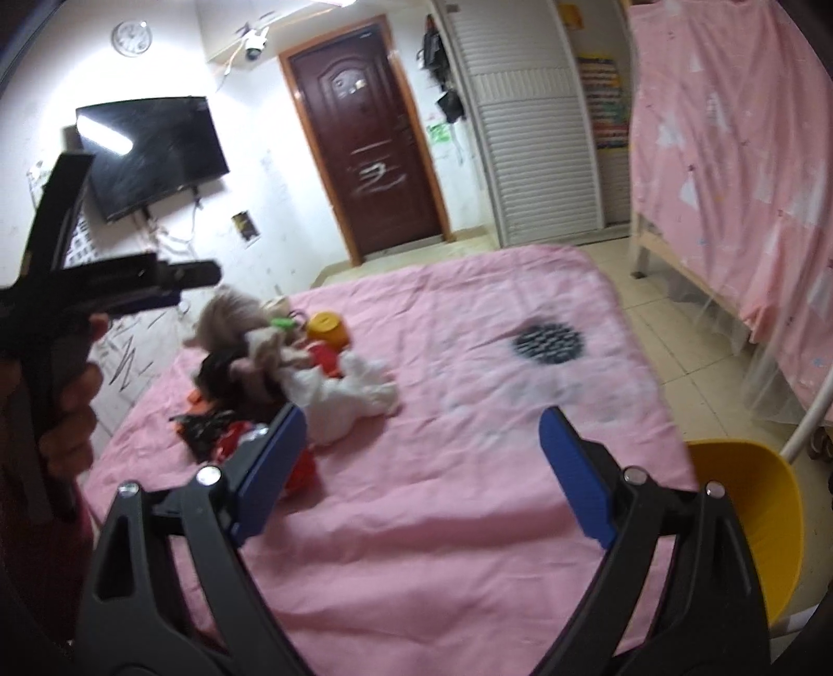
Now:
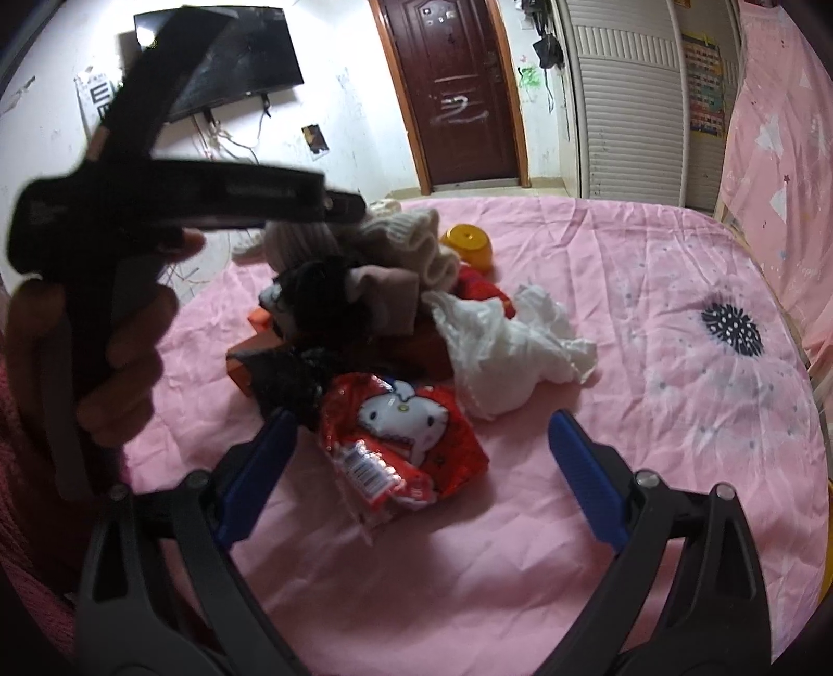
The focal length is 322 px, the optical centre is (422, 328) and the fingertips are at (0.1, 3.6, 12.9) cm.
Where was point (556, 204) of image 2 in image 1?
[405, 275]
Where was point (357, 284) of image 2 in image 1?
[232, 372]
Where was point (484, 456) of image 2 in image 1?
[313, 467]
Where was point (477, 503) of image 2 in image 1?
[314, 497]
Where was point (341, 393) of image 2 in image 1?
[230, 433]
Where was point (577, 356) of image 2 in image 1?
[382, 396]
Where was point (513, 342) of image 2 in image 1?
[325, 393]
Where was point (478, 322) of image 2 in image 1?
[303, 384]
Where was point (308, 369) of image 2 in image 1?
[212, 425]
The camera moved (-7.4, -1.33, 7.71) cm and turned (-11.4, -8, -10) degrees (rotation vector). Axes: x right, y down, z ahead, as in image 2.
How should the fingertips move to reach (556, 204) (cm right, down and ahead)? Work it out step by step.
Same point in image 1: (405, 275)
Lens distortion: too large to triangulate
Estimated depth ≈ 26.0 cm
Right of the camera ≈ 12.3 cm
Down from the camera ≈ -11.3 cm
From the fingertips = (right, down, depth) - fingertips = (12.3, -11.3, 26.0) - (0.1, 3.6, 12.9) = (12.2, -14.9, 13.1) cm
If I closed now, would that point be between the fingertips? no
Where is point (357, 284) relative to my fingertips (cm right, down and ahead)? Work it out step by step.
Same point in image 1: (232, 372)
Lens distortion: too large to triangulate
Estimated depth ≈ 14.4 cm
Right of the camera = (x - centre x) · depth / focal length = (357 - 422) · 14.4 / 322 = -2.9 cm
Down from the camera = (y - centre y) · depth / focal length = (284 - 328) · 14.4 / 322 = -2.0 cm
From the fingertips = (right, down, depth) - fingertips = (-2.9, -2.0, 14.4) - (0.1, 3.6, 12.9) = (-3.0, -5.6, 1.5) cm
If I closed now, would that point be between the fingertips? no
